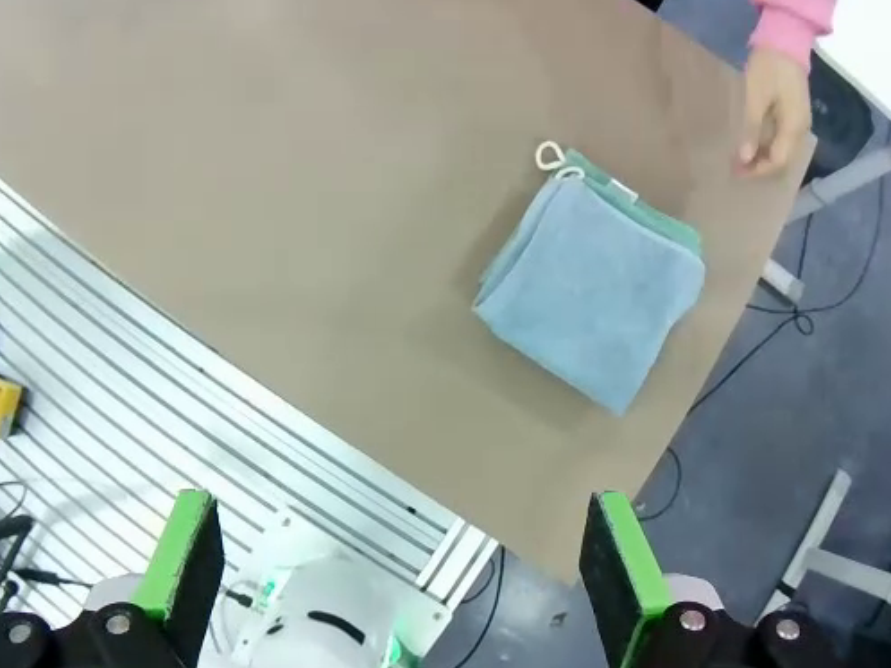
How far is the towel at pixel (596,274) from me, looking through this camera? Use a full sentence.
=> From the viewpoint of this photo, the towel at pixel (596,274) is 59.1 cm away.
Can I get the width of the towel at pixel (596,274)? Use a full sentence.
=> The physical width of the towel at pixel (596,274) comes out to 17.2 cm.
